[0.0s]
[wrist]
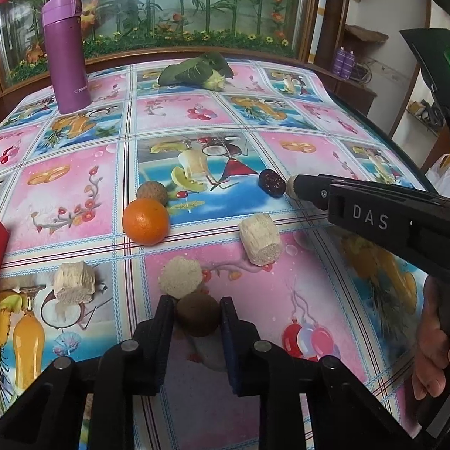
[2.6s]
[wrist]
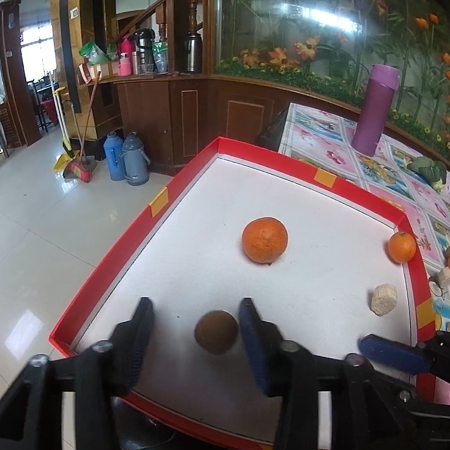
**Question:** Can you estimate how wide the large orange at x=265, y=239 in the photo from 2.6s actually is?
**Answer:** The large orange at x=265, y=239 in the photo from 2.6s: about 0.035 m.

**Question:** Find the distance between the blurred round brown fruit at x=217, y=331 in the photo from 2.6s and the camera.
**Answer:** The blurred round brown fruit at x=217, y=331 in the photo from 2.6s sits about 0.113 m away.

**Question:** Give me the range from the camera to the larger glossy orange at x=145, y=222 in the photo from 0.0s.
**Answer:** That's 0.138 m.

